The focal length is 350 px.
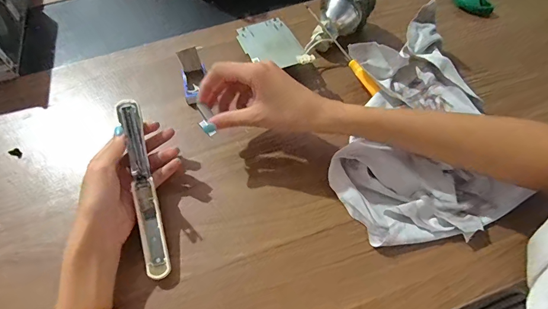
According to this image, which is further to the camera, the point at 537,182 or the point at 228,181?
the point at 228,181

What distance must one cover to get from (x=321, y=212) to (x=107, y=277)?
0.650 feet

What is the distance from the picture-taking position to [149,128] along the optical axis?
14.06 inches

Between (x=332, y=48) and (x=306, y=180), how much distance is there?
7.32 inches

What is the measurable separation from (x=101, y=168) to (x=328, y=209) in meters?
0.213

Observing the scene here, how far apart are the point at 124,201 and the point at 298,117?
180mm

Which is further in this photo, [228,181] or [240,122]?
[228,181]

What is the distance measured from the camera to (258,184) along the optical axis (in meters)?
0.364

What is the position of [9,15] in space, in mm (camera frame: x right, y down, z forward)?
(-358, -188, 468)

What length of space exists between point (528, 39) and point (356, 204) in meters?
0.346

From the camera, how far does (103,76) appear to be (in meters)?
0.449

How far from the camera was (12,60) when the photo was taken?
17.96 inches

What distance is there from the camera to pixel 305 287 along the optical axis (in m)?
0.317

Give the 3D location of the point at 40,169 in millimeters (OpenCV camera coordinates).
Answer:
(-257, 17, 382)

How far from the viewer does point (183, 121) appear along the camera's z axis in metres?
0.403

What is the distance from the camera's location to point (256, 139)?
15.32 inches

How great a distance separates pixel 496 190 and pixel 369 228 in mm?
127

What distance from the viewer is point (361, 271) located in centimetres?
31.7

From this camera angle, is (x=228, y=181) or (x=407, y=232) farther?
(x=228, y=181)

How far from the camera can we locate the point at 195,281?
315mm

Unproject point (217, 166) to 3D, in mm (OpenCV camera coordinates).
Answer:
(-62, 13, 378)
